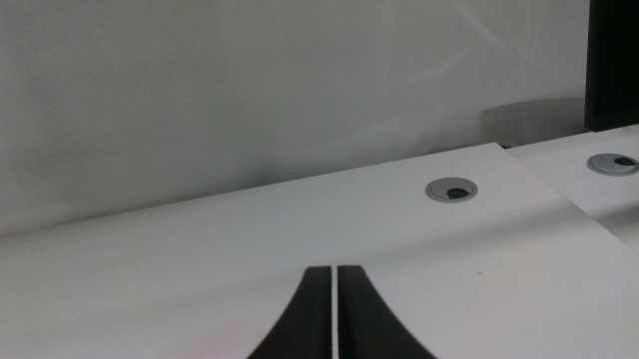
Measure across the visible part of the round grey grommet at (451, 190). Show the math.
Actual span: about 5.7 cm
Opposite edges: (425, 190), (477, 190)
Span in the image = 477 - 425 = 52 px
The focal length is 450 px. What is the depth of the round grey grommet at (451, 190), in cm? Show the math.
Distance from the camera = focal length * actual span / span in the image = 450 * 5.7 / 52 = 49.3 cm
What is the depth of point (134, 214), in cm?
57.1
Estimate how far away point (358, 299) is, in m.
0.096
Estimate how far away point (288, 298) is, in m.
0.395
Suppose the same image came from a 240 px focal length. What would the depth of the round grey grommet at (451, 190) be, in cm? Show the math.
Distance from the camera = focal length * actual span / span in the image = 240 * 5.7 / 52 = 26.3 cm
